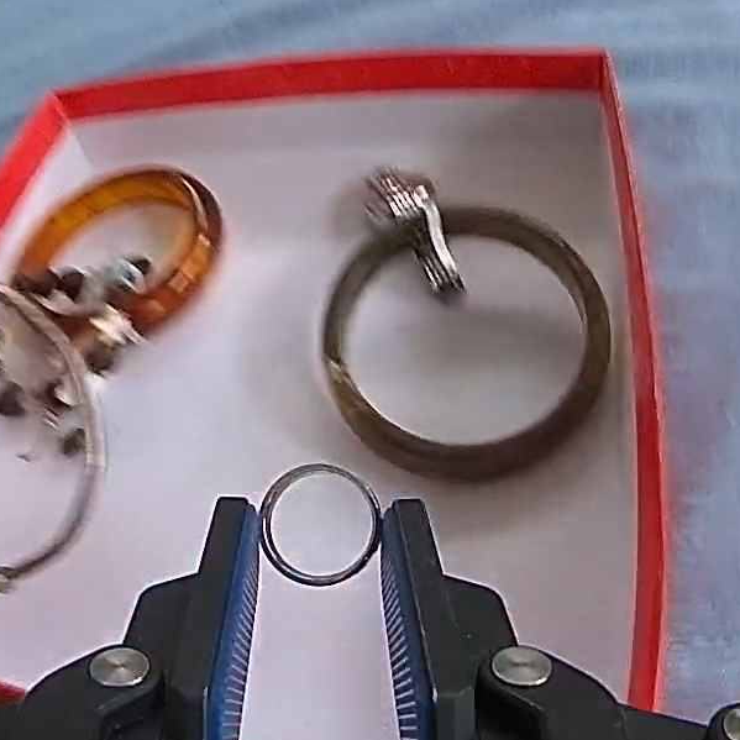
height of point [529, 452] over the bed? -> 0.0 centimetres
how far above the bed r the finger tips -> 4.3 centimetres
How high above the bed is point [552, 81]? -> 2.3 centimetres
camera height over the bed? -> 16.6 centimetres
